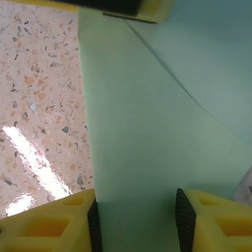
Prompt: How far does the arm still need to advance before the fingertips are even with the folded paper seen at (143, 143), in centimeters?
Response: That'd be 2.3 centimeters.

